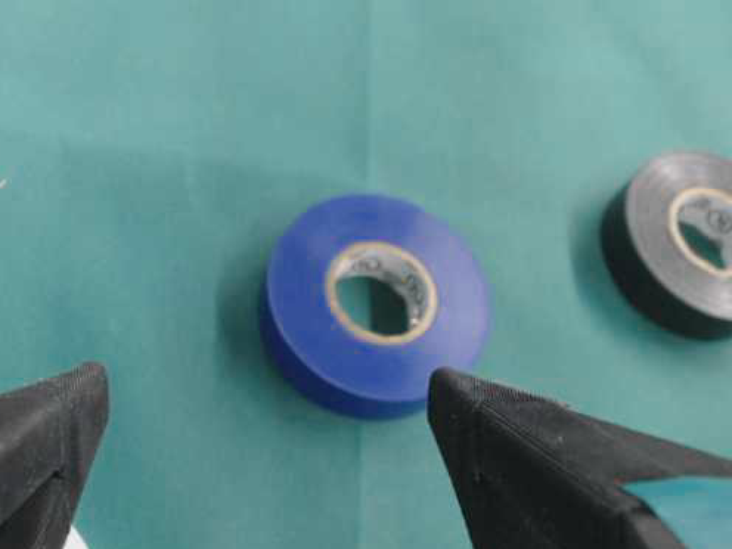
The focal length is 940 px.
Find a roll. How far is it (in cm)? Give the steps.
Pixel: (667, 222)
Opposite edges: (667, 154), (667, 328)
Apparent size = 328 - 154 = 174 px
True size ~ 6.7 cm
Depth = focal length * true size / apparent size = 940 * 6.7 / 174 = 36.2 cm
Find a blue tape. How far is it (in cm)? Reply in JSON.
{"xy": [363, 375], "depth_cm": 29.2}
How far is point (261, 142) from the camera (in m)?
0.34
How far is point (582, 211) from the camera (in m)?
0.36
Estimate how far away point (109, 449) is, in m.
0.28
